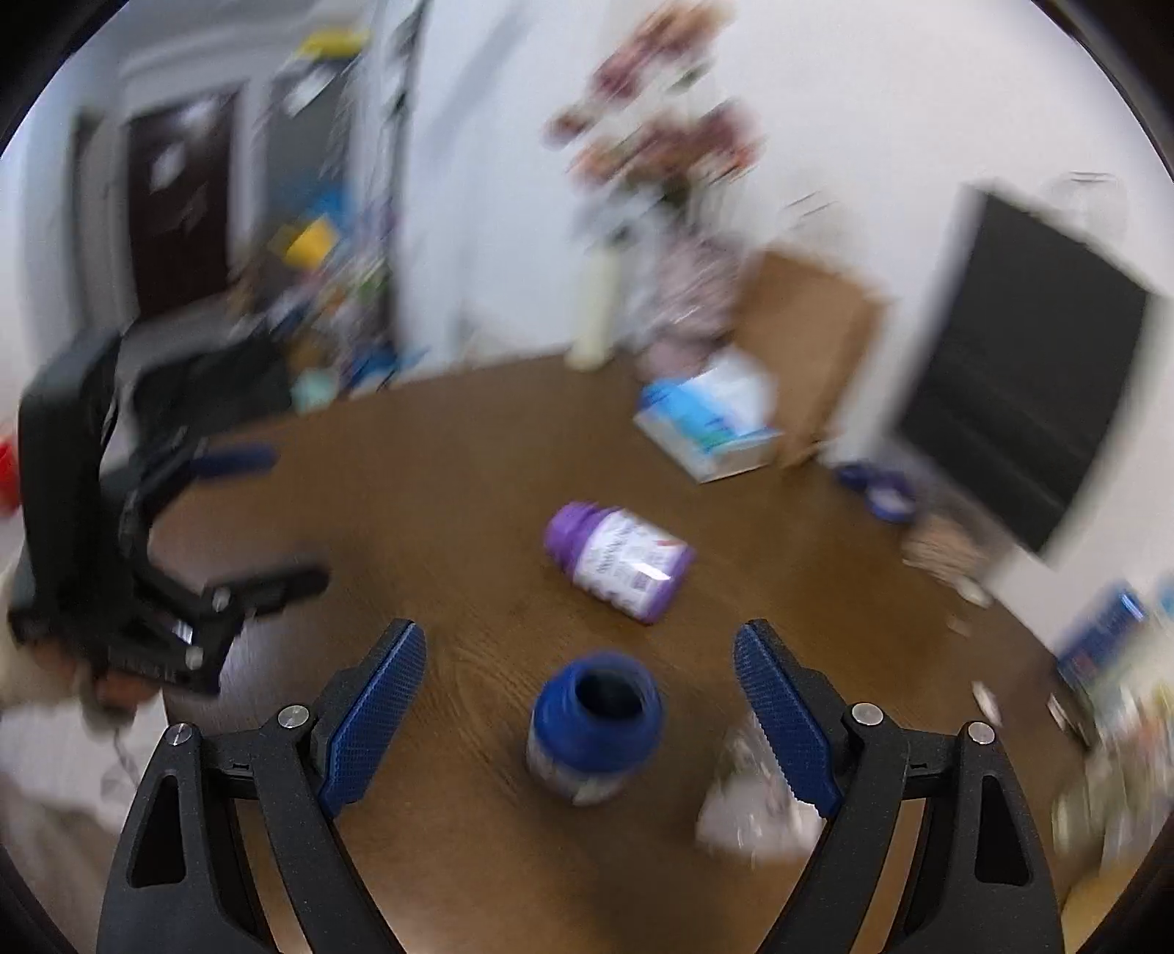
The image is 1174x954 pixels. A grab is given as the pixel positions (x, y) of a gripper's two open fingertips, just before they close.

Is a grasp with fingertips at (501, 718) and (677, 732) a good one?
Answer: Yes

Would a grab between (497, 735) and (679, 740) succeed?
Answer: Yes

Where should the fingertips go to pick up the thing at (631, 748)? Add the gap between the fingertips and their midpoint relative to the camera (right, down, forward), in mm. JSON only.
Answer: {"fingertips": [[517, 692], [669, 762]], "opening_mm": 80, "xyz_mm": [5, 108, 190]}

